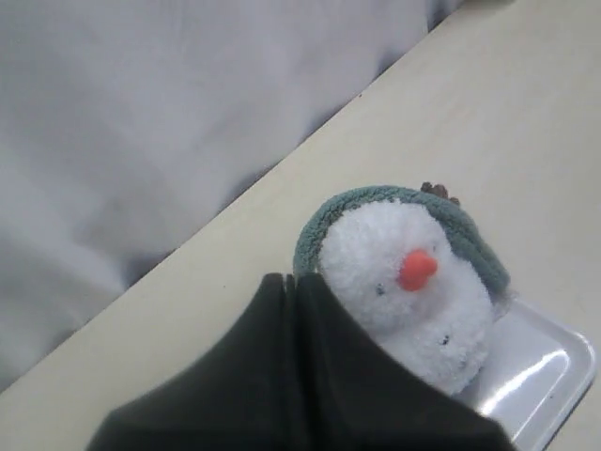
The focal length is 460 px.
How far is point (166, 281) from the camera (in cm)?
61.9
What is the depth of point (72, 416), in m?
0.513
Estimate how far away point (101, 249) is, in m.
0.589
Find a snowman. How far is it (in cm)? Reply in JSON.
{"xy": [408, 282], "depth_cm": 33.2}
